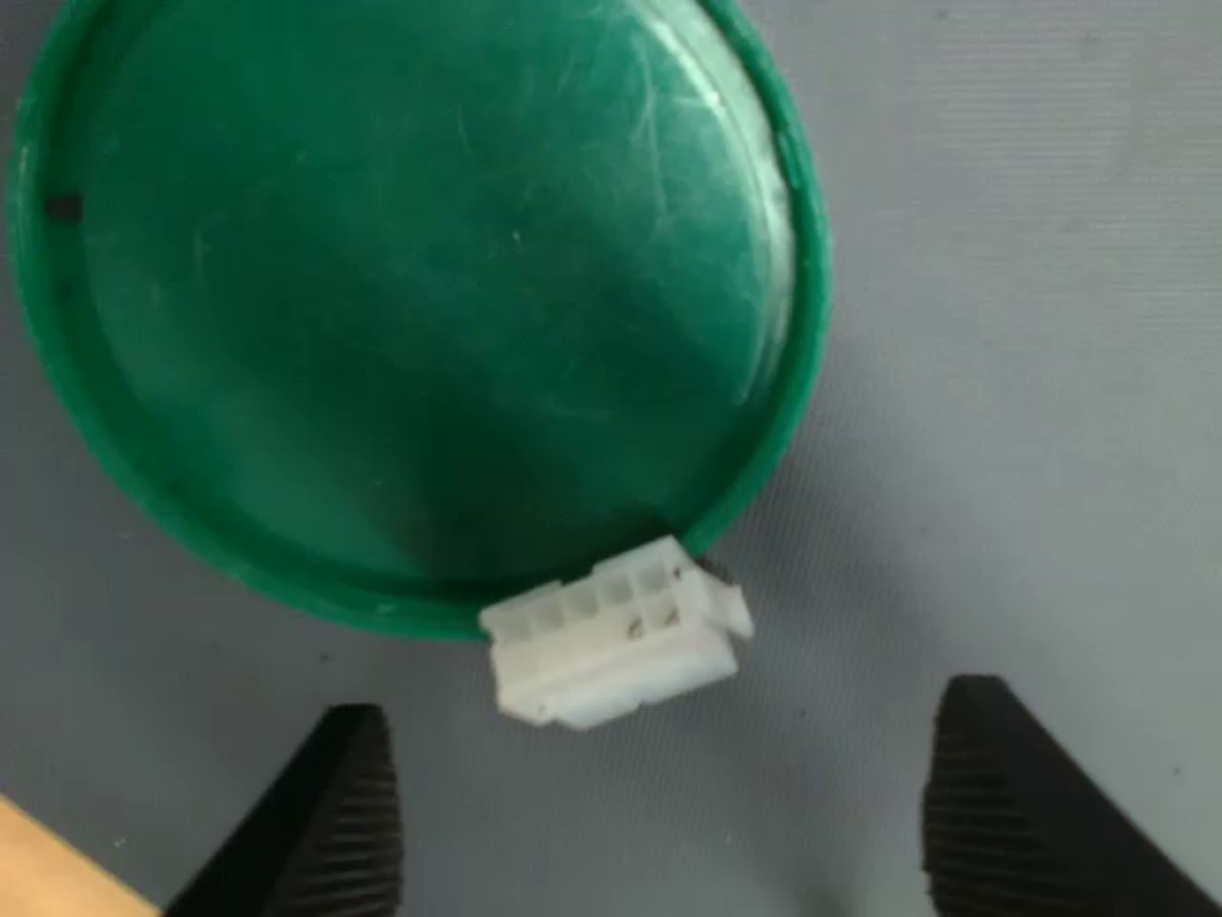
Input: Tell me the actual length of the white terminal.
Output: 3.3cm
